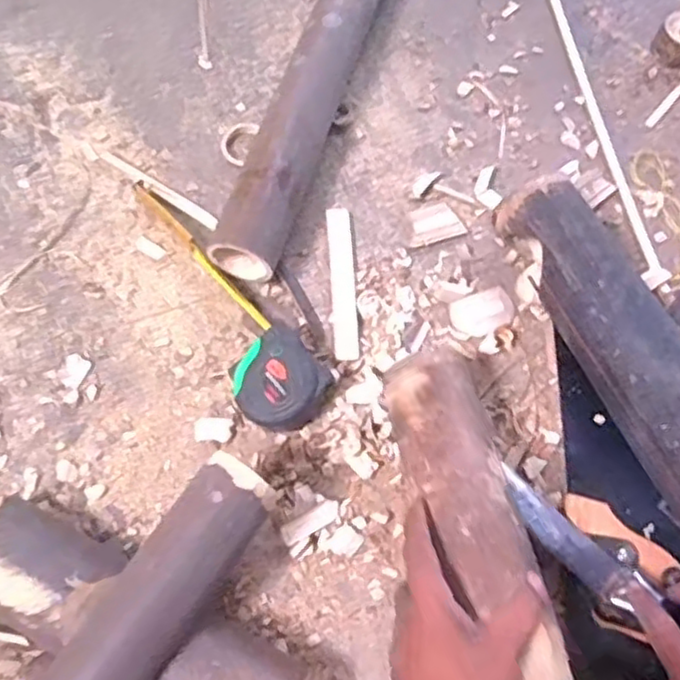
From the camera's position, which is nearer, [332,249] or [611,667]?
[611,667]

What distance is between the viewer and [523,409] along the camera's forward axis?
0.659m

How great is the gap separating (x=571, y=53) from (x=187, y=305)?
542mm

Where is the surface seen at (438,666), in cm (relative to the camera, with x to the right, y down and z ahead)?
(5.7, 19.0, 41.1)

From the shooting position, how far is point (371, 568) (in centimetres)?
59.9

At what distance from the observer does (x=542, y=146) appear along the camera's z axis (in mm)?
785

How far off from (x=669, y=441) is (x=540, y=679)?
0.737ft

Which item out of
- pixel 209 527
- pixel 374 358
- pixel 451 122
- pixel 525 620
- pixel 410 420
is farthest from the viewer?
pixel 451 122

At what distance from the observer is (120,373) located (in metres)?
0.643

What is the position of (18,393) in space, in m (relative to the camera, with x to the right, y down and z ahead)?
(-0.286, 0.048, 0.629)

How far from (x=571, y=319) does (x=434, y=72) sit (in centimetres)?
35.7

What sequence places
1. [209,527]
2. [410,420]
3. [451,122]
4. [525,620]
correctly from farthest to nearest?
[451,122]
[410,420]
[209,527]
[525,620]

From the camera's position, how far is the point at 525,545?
49.3 centimetres

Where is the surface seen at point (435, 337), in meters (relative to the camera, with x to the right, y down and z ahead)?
(0.091, -0.002, 0.677)

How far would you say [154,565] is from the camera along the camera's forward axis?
48.5 centimetres

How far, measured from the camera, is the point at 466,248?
0.719 meters

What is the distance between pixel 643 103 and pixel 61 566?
30.31 inches

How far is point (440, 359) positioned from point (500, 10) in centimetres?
50.2

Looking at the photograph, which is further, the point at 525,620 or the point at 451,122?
the point at 451,122

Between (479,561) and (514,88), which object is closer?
(479,561)

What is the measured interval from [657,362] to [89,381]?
48.8 centimetres

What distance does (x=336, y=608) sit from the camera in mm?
587

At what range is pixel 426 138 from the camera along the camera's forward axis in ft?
2.541
